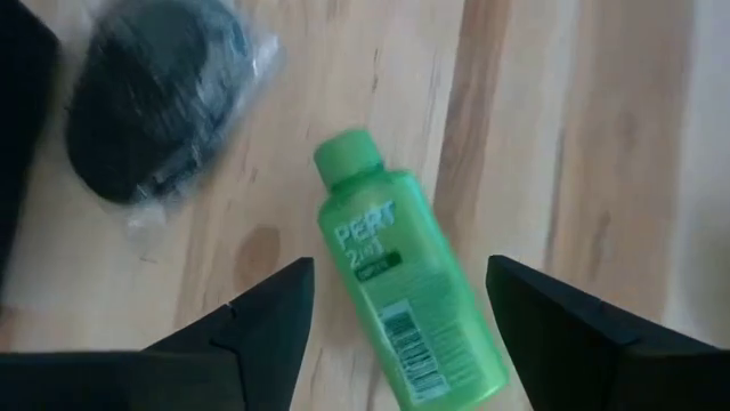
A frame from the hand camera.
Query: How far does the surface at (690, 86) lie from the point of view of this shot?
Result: 13.9cm
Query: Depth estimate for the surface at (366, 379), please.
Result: 13.7cm
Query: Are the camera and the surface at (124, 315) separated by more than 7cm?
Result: Yep
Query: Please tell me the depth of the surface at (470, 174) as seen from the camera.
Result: 14.2cm
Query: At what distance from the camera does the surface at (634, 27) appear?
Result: 14.3cm
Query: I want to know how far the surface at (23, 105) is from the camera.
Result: 14.7cm
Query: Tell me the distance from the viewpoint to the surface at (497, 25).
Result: 14.7cm
